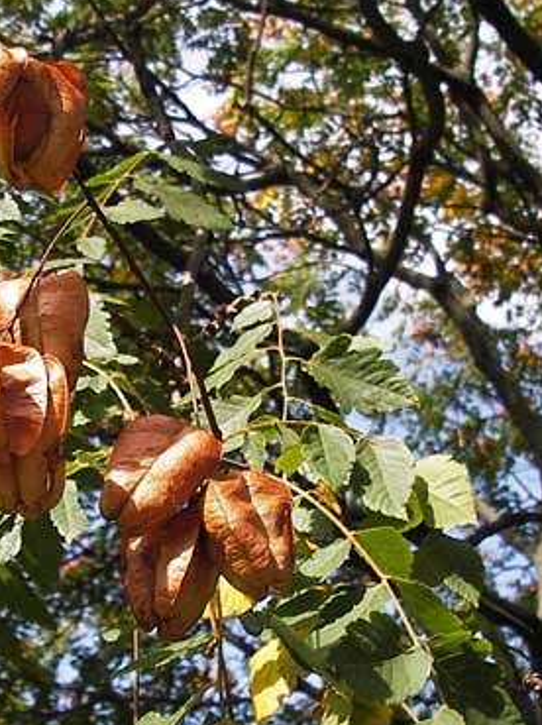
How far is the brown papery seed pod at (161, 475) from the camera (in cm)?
44.8
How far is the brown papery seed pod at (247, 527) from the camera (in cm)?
45.4
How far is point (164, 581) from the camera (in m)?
0.454
